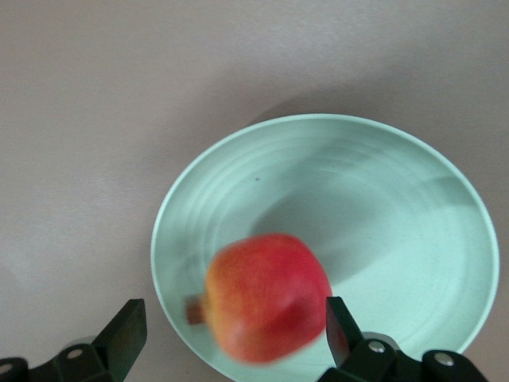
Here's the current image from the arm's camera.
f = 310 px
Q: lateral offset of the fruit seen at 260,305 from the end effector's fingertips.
Something like 1.3 centimeters right.

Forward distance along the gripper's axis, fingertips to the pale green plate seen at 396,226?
5.3 centimeters more.

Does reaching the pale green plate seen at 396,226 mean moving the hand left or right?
Right, that's it.

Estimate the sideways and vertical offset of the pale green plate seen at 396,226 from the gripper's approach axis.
Move the gripper 10.9 centimeters right and 3.0 centimeters up.

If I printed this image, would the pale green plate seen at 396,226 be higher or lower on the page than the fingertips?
In the image, the pale green plate seen at 396,226 appears higher than the fingertips.

